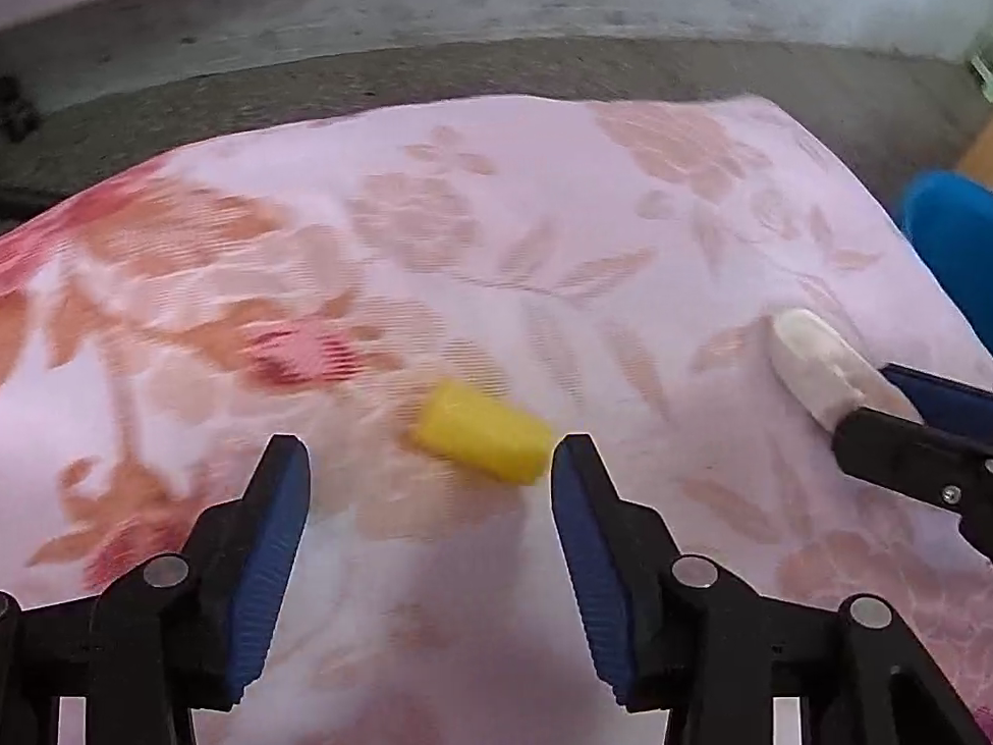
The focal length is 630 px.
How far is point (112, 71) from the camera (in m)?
0.88
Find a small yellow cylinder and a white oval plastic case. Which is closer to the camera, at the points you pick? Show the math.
Small yellow cylinder: pixel (483, 432), depth ≈ 13.0 cm
White oval plastic case: pixel (824, 361), depth ≈ 15.2 cm
Depths: 13.0 < 15.2
Closer to the camera: small yellow cylinder
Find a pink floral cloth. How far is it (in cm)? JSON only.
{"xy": [96, 320], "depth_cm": 13.2}
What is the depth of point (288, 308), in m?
0.14
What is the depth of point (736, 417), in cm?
14.9
